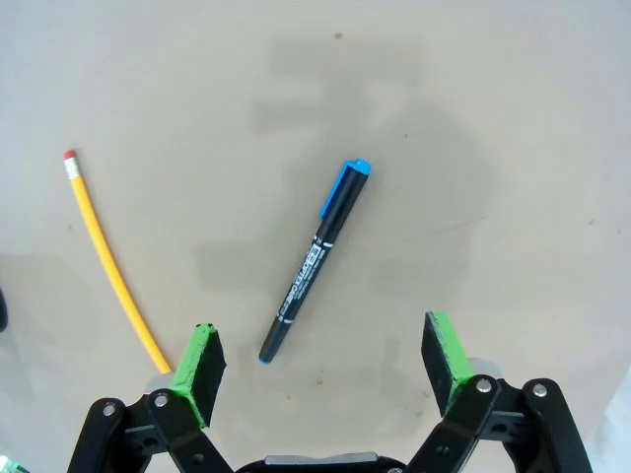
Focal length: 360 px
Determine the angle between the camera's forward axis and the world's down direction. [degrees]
19
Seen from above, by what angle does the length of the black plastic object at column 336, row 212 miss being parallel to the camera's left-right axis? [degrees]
65
